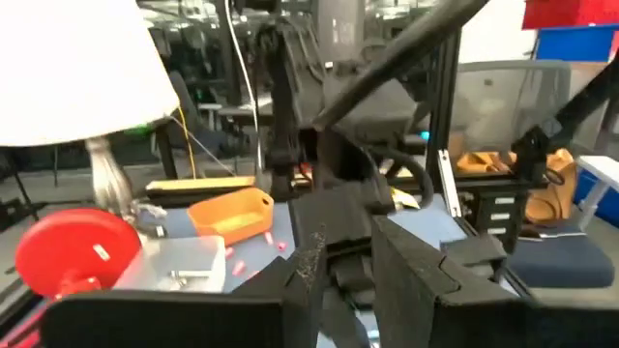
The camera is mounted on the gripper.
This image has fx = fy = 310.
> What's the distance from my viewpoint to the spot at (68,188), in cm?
Around 313.2 centimetres.
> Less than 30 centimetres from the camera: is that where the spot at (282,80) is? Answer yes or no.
No.
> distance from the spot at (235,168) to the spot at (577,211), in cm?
254.2 centimetres or so.
